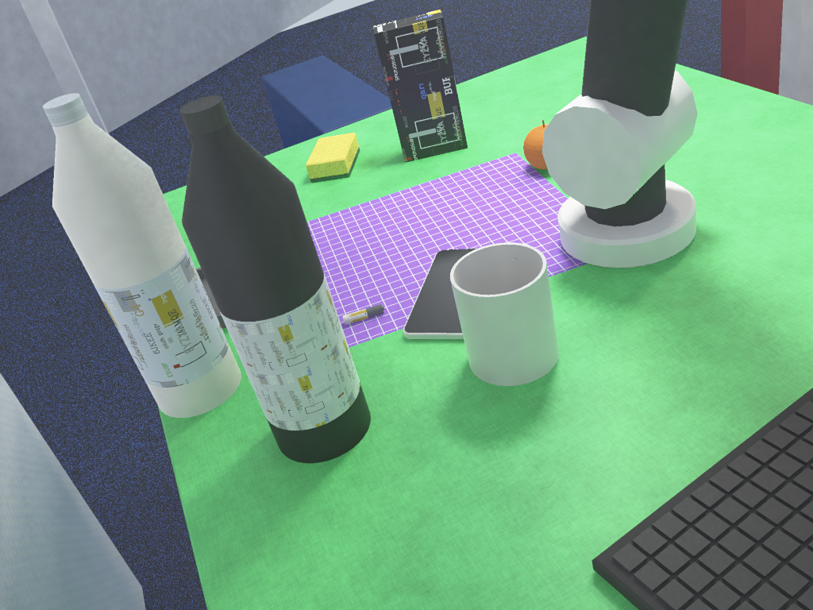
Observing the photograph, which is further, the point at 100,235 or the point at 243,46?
the point at 243,46

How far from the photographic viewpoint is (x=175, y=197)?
123.7 cm

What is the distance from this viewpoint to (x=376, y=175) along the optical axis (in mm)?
1138

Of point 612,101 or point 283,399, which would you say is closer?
point 283,399

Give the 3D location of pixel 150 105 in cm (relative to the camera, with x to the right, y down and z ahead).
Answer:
(-142.9, -111.5, 440.2)

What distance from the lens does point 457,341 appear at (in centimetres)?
77.8

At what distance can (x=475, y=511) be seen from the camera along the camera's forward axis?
1.972ft

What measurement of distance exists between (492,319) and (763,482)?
24.0 centimetres

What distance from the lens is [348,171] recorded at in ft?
3.771

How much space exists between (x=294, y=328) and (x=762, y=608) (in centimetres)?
36.6

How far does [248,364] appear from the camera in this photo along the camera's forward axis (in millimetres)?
635

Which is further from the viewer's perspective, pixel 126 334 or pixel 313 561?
pixel 126 334

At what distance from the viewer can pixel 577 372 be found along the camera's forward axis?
0.703m

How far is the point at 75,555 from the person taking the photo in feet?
4.191

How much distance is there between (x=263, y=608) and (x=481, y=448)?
21.1 centimetres

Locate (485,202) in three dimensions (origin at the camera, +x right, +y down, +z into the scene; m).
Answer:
(0.100, -0.129, 0.999)

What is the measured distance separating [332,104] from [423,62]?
4.268ft
